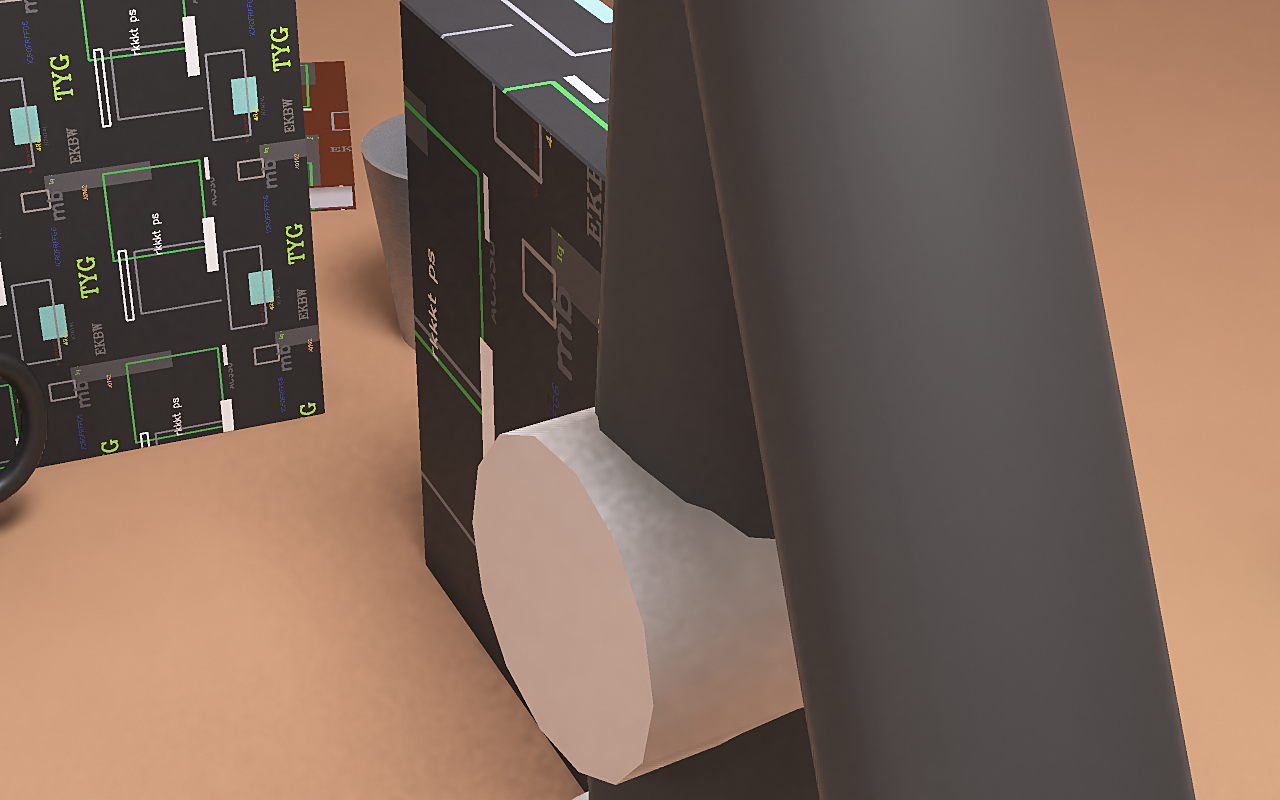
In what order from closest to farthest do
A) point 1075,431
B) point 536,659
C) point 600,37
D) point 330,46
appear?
point 1075,431, point 536,659, point 600,37, point 330,46

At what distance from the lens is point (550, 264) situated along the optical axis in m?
0.618

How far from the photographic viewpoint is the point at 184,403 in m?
0.870

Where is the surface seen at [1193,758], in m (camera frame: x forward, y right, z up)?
(0.709, 0.184, -0.119)

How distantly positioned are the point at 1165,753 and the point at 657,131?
166 mm

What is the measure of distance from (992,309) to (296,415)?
0.556m

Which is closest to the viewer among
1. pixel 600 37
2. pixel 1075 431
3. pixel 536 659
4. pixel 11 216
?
pixel 1075 431

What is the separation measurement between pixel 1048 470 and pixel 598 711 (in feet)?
0.570

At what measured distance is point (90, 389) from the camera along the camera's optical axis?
850 millimetres

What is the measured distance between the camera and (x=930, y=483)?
0.375m

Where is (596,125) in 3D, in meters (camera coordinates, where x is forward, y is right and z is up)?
(0.600, -0.012, 0.077)

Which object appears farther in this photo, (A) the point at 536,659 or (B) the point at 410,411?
(B) the point at 410,411

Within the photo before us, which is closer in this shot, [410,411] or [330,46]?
[410,411]

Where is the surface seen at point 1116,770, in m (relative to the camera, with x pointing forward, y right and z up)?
(0.373, 0.083, -0.065)

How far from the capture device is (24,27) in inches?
30.40

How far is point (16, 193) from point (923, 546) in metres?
0.523

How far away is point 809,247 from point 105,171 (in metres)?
0.489

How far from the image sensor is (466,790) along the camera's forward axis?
69.0 cm

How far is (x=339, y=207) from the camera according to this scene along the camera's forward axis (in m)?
1.076

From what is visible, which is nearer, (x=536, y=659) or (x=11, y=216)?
(x=536, y=659)

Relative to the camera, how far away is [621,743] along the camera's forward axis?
20.03 inches

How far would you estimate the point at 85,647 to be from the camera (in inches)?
29.70

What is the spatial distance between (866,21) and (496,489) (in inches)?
7.67
